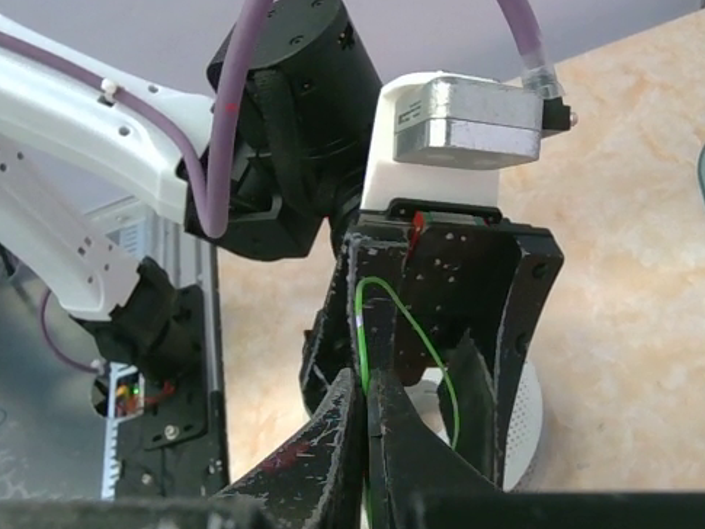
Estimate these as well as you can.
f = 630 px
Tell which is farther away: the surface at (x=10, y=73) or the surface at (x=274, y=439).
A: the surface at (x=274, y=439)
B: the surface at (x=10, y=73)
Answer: A
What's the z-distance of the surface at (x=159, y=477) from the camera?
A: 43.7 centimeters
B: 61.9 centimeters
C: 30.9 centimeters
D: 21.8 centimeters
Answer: B
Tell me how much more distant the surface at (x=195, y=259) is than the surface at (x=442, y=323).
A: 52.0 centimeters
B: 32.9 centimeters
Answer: A
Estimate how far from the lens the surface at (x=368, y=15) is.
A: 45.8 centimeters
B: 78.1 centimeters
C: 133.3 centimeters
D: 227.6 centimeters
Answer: B
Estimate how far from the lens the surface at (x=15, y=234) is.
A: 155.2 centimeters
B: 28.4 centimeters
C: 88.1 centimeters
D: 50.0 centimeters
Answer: D
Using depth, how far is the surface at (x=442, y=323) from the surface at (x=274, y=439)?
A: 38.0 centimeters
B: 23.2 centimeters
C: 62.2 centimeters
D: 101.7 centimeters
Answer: A
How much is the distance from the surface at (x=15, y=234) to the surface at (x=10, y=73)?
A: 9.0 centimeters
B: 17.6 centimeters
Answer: B
